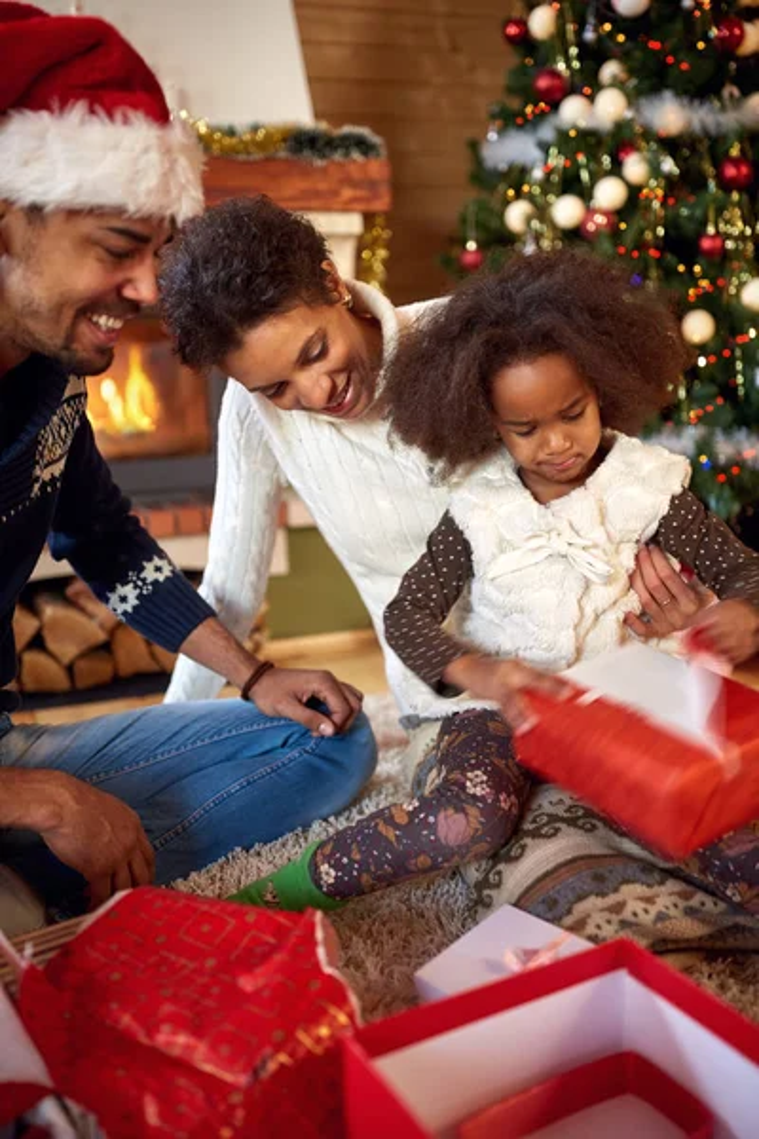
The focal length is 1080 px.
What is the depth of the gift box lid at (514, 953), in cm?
115.1
